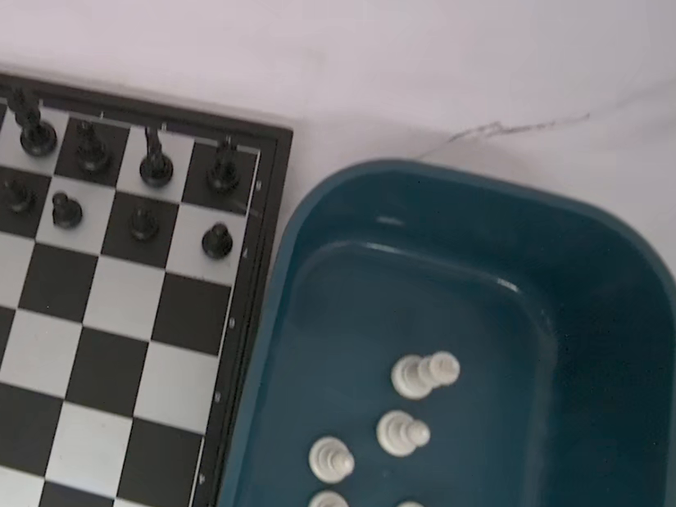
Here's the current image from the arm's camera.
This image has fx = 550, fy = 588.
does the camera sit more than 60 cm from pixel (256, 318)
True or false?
False.

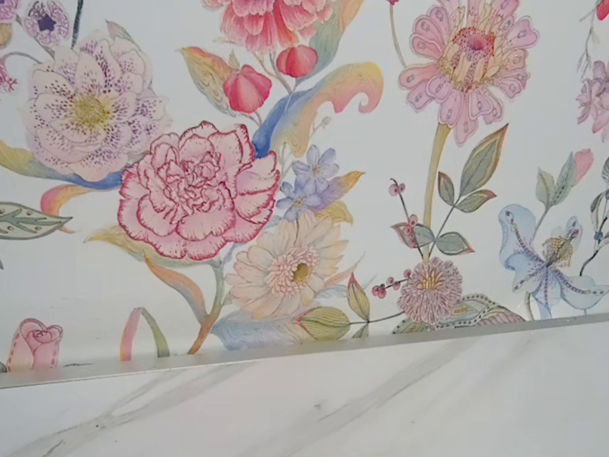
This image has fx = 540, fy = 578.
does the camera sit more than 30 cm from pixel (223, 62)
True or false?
True.

